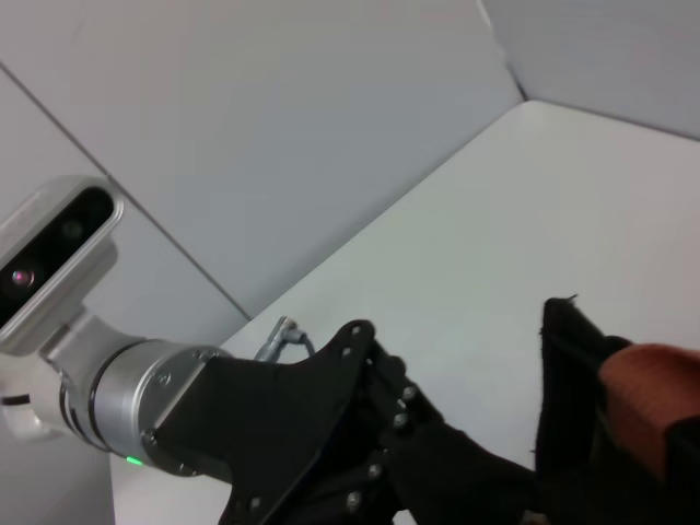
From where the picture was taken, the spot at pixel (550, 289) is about 524 mm away.
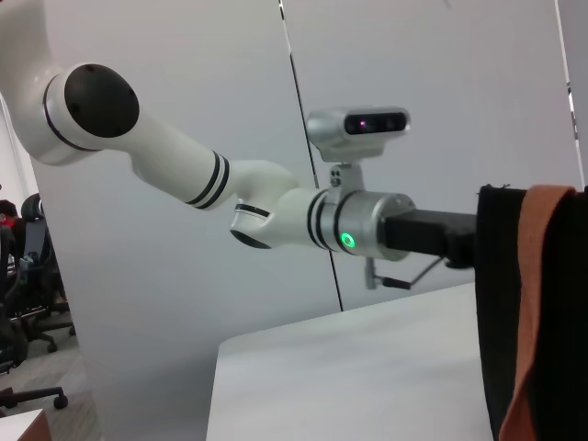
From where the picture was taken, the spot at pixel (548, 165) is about 882 mm away.
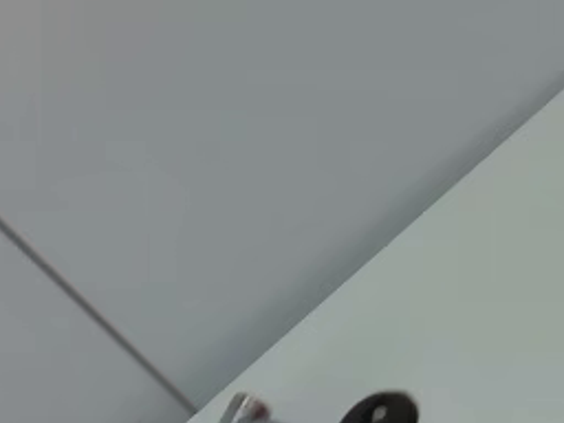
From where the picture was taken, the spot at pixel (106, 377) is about 746 mm away.
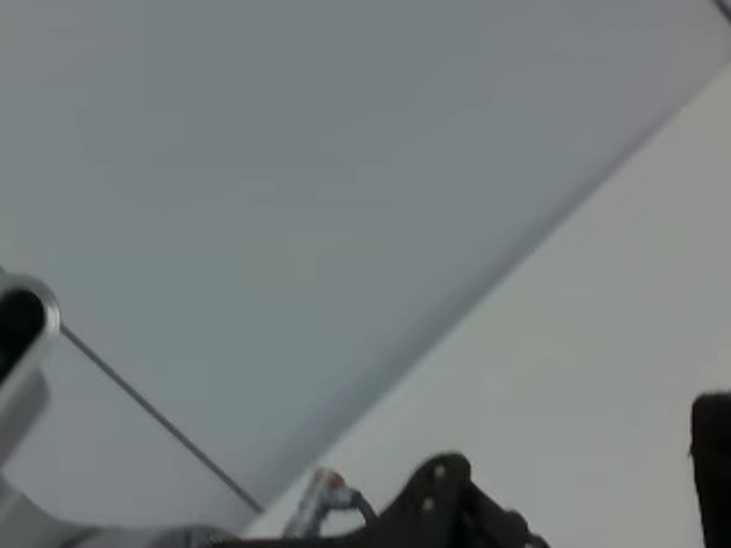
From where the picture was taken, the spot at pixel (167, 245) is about 776 mm away.
